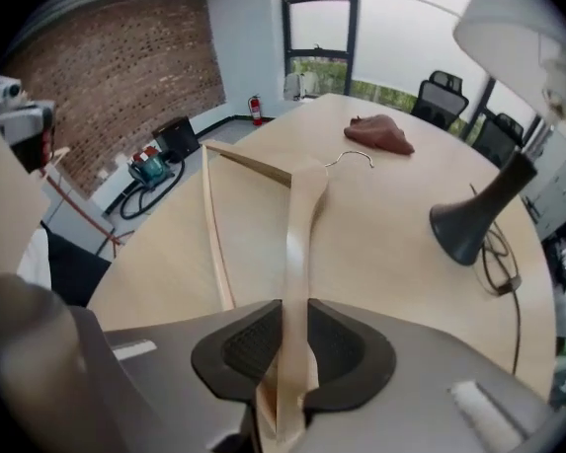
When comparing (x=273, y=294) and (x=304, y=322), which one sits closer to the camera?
(x=304, y=322)

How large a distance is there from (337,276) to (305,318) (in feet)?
0.15

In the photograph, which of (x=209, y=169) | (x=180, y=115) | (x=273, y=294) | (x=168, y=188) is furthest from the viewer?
(x=180, y=115)

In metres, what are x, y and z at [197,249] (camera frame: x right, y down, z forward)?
(-0.094, 0.025, 0.152)

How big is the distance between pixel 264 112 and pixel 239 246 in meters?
2.76

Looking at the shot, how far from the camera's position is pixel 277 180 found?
7.25 inches

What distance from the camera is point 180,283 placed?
132 mm

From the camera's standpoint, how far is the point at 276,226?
150mm

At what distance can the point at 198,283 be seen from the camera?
0.13m

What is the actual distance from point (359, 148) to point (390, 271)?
0.22 meters

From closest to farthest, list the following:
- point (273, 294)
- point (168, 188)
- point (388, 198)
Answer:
point (273, 294), point (388, 198), point (168, 188)

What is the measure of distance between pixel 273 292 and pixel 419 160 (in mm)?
350

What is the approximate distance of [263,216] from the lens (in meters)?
0.16

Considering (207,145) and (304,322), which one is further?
(207,145)

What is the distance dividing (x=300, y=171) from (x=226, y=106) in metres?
3.19

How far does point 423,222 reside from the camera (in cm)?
14.2

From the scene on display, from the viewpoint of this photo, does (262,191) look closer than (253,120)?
Yes

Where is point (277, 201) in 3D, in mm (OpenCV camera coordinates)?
(-7, -27, 164)

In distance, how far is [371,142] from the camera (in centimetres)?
22.7

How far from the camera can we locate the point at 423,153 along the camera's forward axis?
230 mm

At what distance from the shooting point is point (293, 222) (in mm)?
139

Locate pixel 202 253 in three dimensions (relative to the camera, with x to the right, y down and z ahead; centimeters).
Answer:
(-8.7, 2.9, 15.2)

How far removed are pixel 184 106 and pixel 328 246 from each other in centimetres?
285.0
